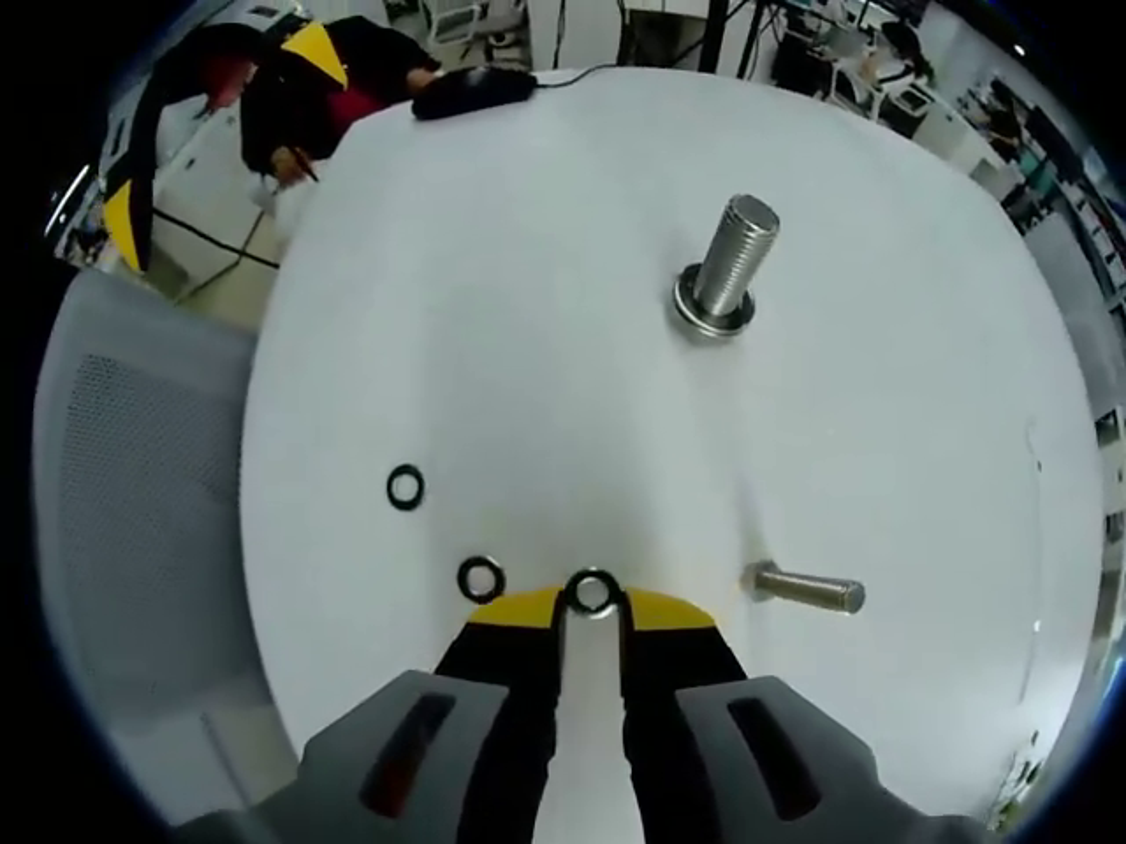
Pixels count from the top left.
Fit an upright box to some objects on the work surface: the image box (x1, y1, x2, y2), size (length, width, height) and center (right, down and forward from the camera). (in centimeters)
1. silver metal bolt: [742, 561, 866, 614]; [1.3, 1.1, 6.1]; [7.3, 5.2, 9.3] cm
2. silver metal bolt: [674, 195, 779, 338]; [3.3, 2.4, 6.7]; [5.9, -5.1, 12.2] cm

